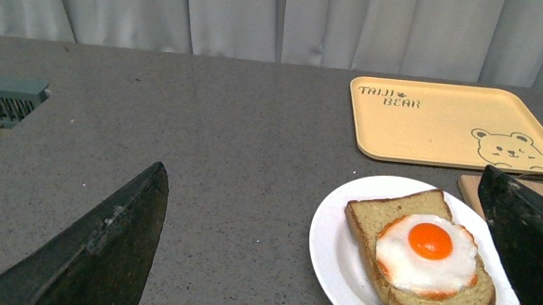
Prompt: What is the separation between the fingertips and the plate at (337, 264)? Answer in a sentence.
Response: From the end effector fingertips to the plate at (337, 264) it is 295mm.

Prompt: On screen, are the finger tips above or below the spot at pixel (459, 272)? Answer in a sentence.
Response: In the frame, the finger tips are above the spot at pixel (459, 272).

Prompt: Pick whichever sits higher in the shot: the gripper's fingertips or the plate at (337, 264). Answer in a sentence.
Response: In the shot, the gripper's fingertips appear higher than the plate at (337, 264).

